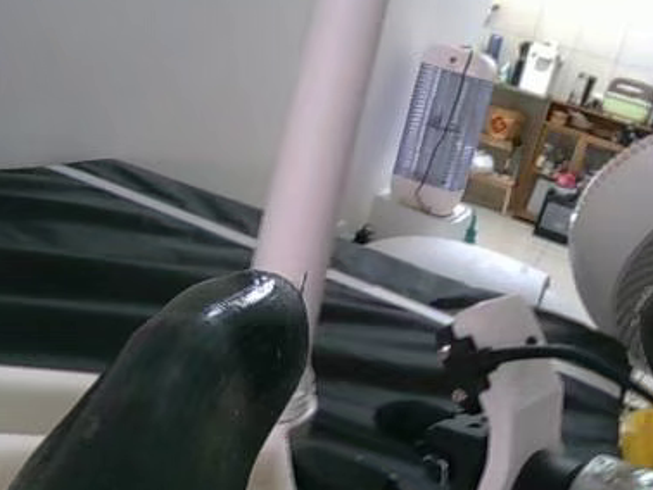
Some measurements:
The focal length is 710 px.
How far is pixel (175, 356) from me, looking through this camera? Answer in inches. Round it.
I'd say 3 in.
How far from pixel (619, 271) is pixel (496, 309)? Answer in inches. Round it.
Roughly 17 in in a straight line.
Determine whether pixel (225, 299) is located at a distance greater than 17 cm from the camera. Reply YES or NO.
NO
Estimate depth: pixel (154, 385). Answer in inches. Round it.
Roughly 3 in from the viewpoint.
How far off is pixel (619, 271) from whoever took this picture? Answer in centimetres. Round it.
Pixel (619, 271) sits about 66 cm away.
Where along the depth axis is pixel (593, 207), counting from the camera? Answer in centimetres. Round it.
71 cm.
